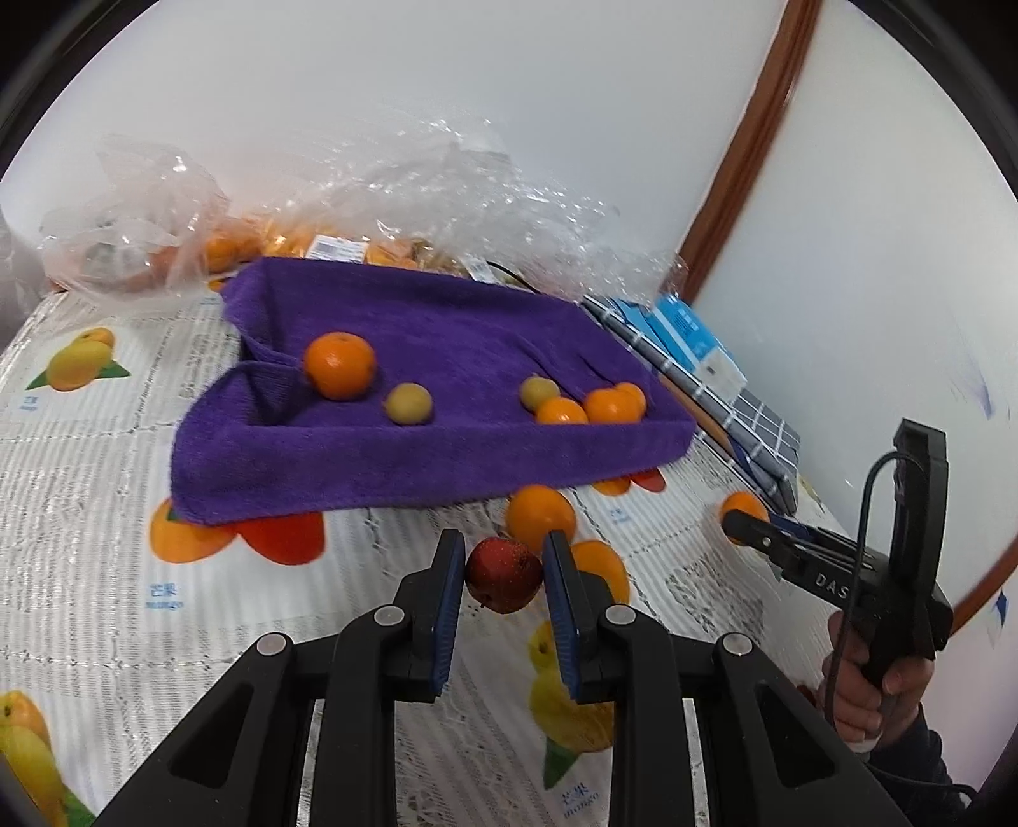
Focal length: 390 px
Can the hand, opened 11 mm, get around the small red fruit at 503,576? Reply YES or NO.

NO.

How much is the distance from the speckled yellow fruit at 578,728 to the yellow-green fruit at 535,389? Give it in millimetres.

205

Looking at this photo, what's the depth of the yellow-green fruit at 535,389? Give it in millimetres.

263

